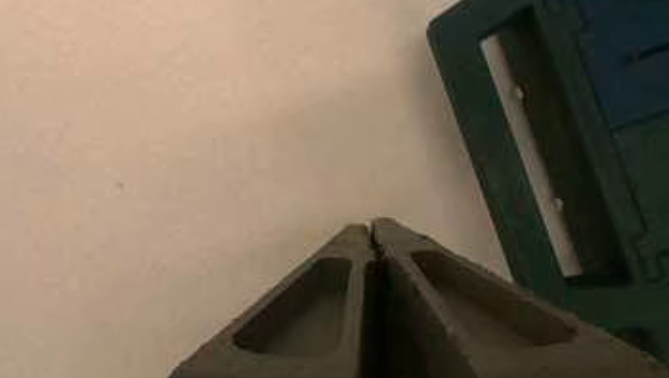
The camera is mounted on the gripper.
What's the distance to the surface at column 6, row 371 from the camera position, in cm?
Roughly 39.0 cm from the viewpoint.
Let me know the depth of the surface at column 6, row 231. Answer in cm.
Looks like 39.0 cm.
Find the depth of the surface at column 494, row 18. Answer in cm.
29.6 cm or so.
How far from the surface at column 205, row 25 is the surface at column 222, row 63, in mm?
Roughly 20 mm.
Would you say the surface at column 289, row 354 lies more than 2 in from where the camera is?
yes
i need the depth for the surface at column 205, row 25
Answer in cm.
Roughly 38.6 cm.
